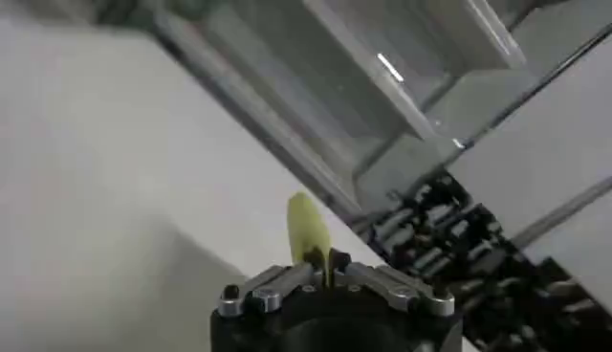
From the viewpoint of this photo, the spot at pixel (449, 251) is 53.8 in away.
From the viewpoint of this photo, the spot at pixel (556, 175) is 67.0 in away.
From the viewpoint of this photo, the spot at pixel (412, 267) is 54.3 in away.
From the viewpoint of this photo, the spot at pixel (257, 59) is 51.4 in away.
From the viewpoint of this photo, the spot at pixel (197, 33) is 41.6 in away.
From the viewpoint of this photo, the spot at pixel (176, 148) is 14.9 in away.
